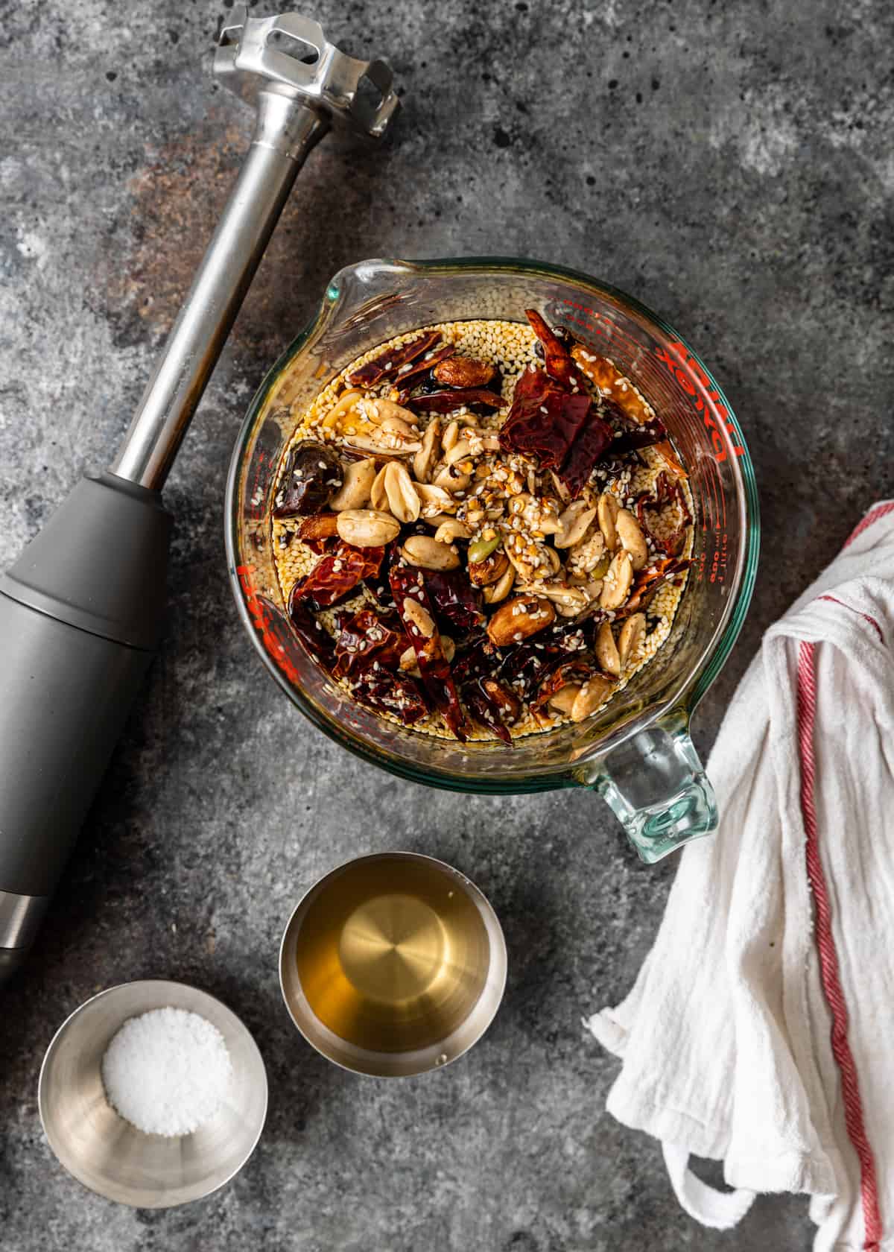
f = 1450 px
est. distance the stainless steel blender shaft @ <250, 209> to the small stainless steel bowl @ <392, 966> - 244 millimetres.
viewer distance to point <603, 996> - 483 millimetres.
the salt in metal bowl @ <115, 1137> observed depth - 470 millimetres.
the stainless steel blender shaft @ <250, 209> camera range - 435 millimetres.
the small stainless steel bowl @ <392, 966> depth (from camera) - 477 millimetres.
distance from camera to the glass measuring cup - 439 millimetres.
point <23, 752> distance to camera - 426 millimetres.
